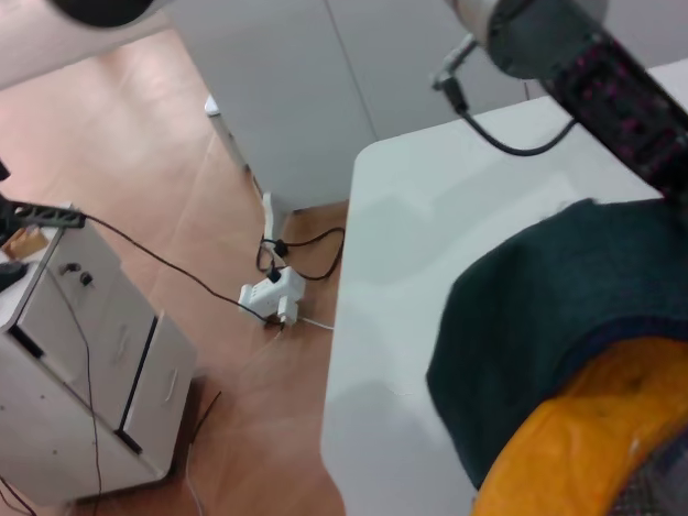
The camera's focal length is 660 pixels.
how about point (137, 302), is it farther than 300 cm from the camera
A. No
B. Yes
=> A. No
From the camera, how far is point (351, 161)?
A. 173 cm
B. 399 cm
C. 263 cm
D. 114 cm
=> A. 173 cm
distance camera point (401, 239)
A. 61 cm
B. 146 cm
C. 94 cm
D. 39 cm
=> A. 61 cm
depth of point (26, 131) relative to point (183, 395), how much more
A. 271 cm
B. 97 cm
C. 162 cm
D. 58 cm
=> C. 162 cm
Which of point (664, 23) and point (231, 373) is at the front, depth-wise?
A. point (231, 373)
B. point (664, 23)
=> B. point (664, 23)
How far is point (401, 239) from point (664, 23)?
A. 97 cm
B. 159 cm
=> A. 97 cm
